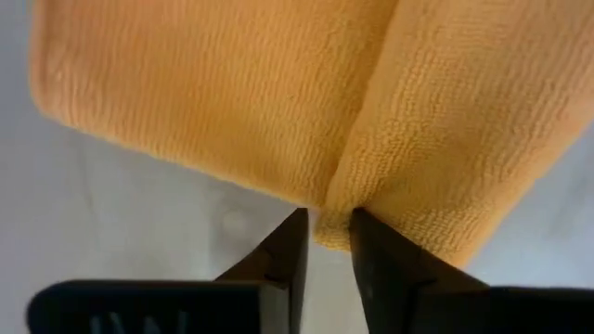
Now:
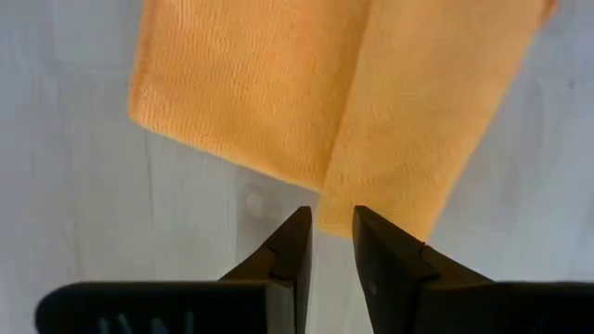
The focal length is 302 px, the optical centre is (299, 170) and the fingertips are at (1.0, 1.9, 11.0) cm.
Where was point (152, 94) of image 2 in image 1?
[71, 76]
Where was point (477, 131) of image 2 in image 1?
[556, 152]
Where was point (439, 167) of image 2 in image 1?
[492, 190]
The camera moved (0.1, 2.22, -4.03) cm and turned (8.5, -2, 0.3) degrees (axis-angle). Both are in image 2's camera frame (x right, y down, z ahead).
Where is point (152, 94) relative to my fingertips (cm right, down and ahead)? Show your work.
In image 1: (71, 76)
Lens distortion: small
Without the rotation = (71, 76) rotated by (-8.5, 2, -0.3) degrees = (94, 126)
Disparity in x = 94 − 152 = -58 px
Pixels from centre = 94 − 299 = -205 px
Depth = (focal length × move right − pixels from centre × move ahead) ÷ disparity = (302 × 0.1 − (-205) × (-4.03)) ÷ (-58) = (30.2 − 826.15) ÷ (-58) = -795.95 ÷ (-58) = 13.7 cm
Right of the camera = (x − centre x) × depth ÷ focal length = (152 − 299) × 13.7 ÷ 302 = -6.7 cm
Down from the camera = (y − centre y) × depth ÷ focal length = (94 − 170) × 13.7 ÷ 302 = -3.4 cm
From the fingertips = (right, down, depth) − fingertips = (-6.7, -3.4, 13.7) − (1.0, 1.9, 11.0) = (-7.7, -5.3, 2.7) cm
Is that point where the fingertips would close? no
